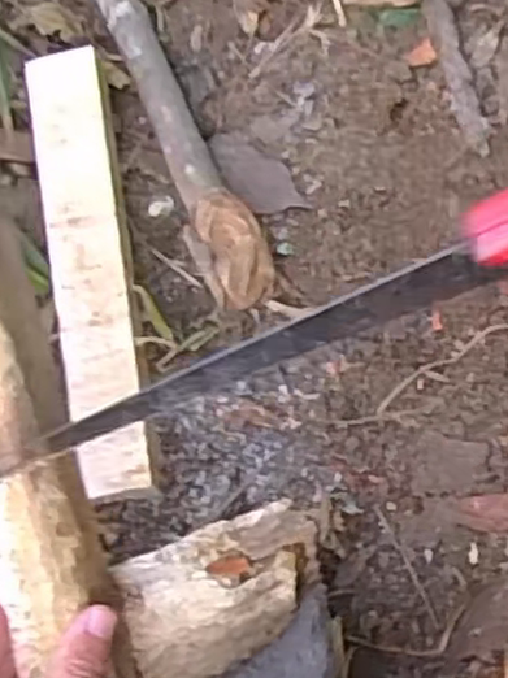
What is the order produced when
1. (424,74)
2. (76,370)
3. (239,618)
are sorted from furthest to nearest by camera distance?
1. (424,74)
2. (76,370)
3. (239,618)

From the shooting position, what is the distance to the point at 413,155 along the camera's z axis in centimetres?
60.9

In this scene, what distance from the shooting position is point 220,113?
63.2cm

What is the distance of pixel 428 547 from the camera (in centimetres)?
52.9

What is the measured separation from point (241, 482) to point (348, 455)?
0.066m

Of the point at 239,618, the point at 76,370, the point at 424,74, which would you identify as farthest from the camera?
the point at 424,74

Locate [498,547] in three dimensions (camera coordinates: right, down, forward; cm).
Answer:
(13.5, 11.5, 51.1)

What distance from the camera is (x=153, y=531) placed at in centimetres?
55.4

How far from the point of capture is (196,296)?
23.64 inches

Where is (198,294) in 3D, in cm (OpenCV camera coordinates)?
(-3.5, -2.8, 60.0)

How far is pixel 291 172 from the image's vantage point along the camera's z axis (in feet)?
2.008

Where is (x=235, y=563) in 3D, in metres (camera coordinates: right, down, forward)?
(-0.009, 0.108, 0.450)

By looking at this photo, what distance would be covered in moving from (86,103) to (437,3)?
243mm

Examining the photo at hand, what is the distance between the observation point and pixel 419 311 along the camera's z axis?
0.570m

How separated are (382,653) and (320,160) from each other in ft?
1.016

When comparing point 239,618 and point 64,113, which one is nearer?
point 239,618

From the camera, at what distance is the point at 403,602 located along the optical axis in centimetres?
52.6

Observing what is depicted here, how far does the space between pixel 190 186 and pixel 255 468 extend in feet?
0.574

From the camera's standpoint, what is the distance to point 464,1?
0.632 m

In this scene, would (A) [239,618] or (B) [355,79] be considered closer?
(A) [239,618]

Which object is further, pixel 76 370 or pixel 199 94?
pixel 199 94

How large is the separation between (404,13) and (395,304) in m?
0.207

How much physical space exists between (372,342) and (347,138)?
14.3 cm
